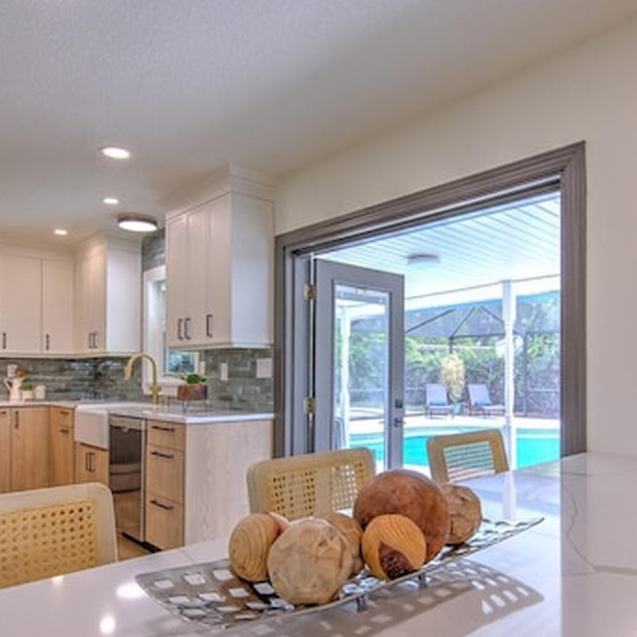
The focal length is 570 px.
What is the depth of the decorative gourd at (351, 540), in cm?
76.3
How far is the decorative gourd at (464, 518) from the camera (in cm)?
88.1
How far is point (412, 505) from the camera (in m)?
0.801
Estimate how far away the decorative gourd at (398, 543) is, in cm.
74.2
